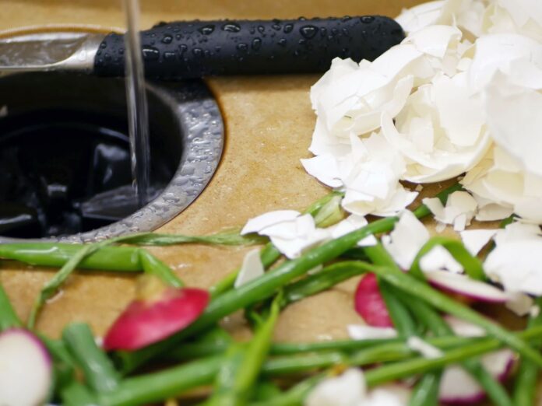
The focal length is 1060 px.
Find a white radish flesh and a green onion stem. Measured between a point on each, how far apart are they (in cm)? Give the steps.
White radish flesh: at (466, 286), depth ≈ 29.9 cm
Green onion stem: at (90, 358), depth ≈ 28.0 cm
Offset in the image plane ≈ 10.4 cm
Depth offset = 29.9 − 28.0 = 1.9 cm
Straight-line distance = √(offset in the image plane² + depth offset²) = √(10.4² + 1.9²) = 10.6 cm
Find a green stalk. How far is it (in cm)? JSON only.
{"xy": [269, 285], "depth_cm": 30.0}
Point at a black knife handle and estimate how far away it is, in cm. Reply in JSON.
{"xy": [251, 46], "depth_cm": 38.4}
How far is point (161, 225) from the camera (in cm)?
33.9
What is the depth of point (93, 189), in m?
0.423
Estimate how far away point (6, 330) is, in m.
0.286
